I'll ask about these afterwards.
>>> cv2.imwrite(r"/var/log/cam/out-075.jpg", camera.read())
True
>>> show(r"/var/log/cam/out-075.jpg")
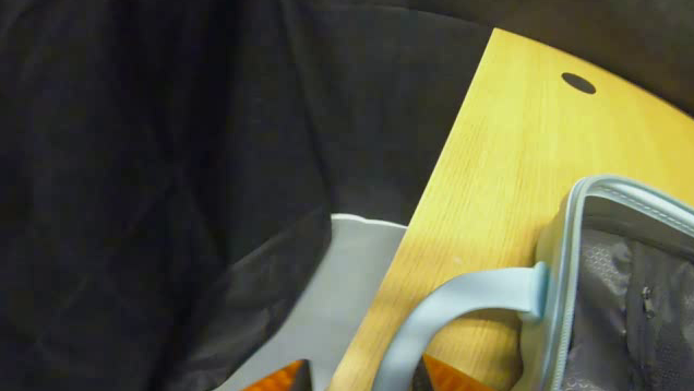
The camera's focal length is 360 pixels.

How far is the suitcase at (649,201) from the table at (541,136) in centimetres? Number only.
15.8
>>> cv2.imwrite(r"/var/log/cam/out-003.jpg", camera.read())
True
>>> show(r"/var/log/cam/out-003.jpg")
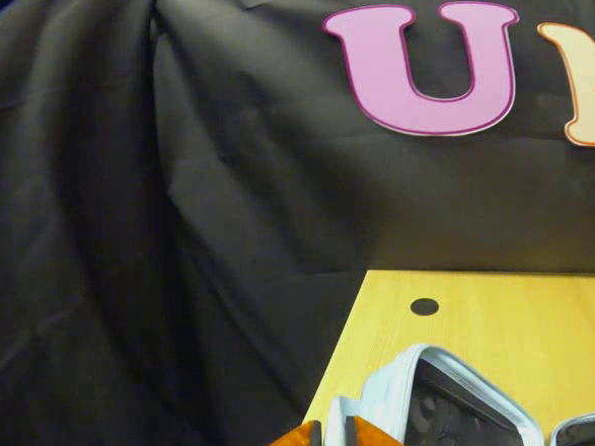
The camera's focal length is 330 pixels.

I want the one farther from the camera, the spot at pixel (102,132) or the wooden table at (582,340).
spot at pixel (102,132)
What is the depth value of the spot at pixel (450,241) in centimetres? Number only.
58.4
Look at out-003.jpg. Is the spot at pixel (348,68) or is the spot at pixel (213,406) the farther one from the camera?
spot at pixel (213,406)
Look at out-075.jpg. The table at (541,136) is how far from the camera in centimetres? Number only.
29.5
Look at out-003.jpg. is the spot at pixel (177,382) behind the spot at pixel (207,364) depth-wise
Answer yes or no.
no
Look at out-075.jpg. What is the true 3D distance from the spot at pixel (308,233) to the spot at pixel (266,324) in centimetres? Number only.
25.4
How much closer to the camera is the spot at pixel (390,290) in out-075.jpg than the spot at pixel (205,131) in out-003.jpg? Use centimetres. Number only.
45.3
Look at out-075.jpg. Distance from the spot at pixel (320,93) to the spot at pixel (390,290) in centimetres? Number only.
53.8
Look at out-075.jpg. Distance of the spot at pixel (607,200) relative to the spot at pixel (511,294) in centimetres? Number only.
9.4
